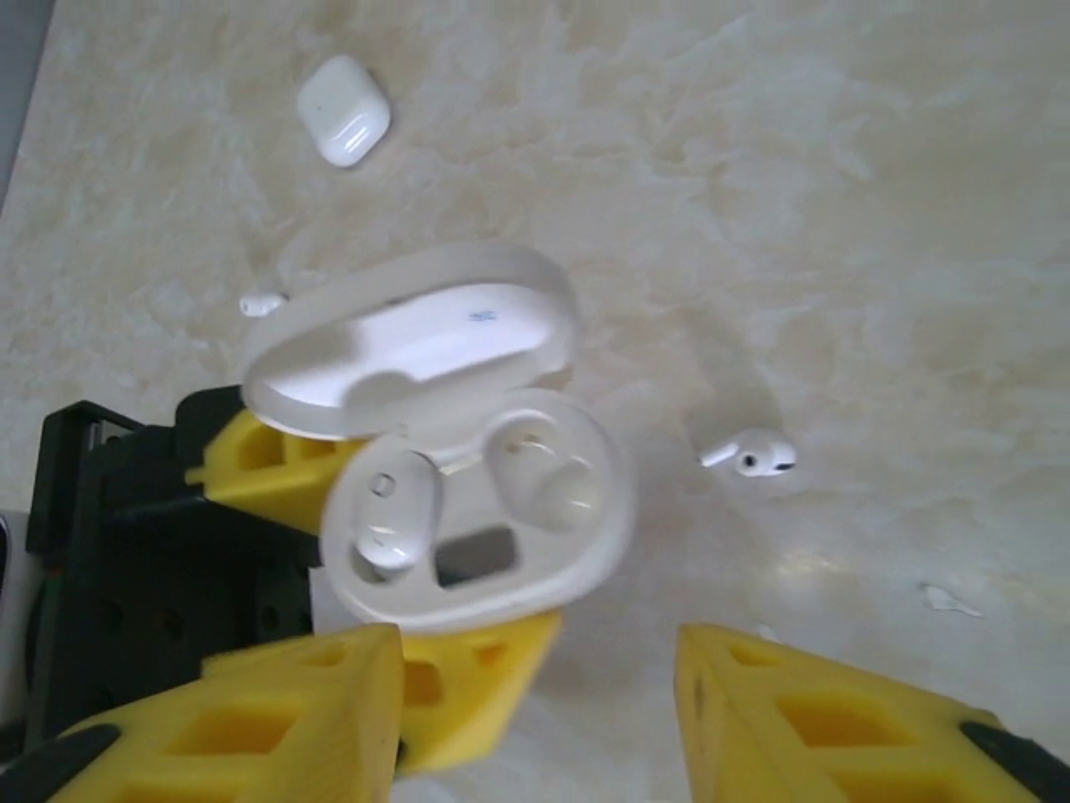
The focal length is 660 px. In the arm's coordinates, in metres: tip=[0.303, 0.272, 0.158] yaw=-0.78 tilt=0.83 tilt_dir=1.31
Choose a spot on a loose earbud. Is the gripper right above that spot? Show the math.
Loose earbud: at (748, 454)
Where the gripper would land: (746, 606)
Gap right in the picture: about 0.009 m
Gap up in the picture: about 0.048 m
Picture right, in the arm's axes = (cos(yaw), sin(yaw)) = (cos(-0.78), sin(-0.78)) = (0.711, -0.703)
Picture up, in the arm's axes = (-sin(yaw), cos(yaw)) = (0.703, 0.711)
Move = gap right * picture right + gap up * picture up = 0.009 * (0.711, -0.703) + 0.048 * (0.703, 0.711) = (0.040, 0.028) m
Target = tip + move = (0.303, 0.272) + (0.040, 0.028) = (0.343, 0.300) m
Distance to move = sqrt(0.040^2 + 0.028^2) = 0.049 m
Lined up (within 0.02 m)? 0.049 >= 0.02, so no
